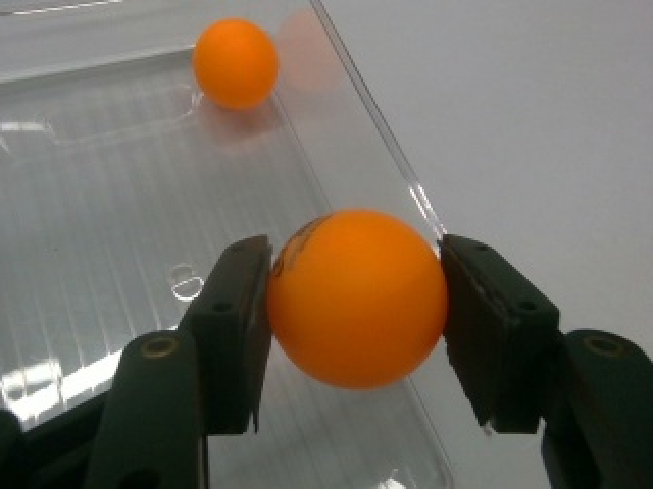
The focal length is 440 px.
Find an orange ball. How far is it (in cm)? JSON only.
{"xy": [354, 298], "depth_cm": 8.2}
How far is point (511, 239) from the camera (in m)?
0.236
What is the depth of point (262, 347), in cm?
8.7
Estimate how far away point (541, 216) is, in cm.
24.5
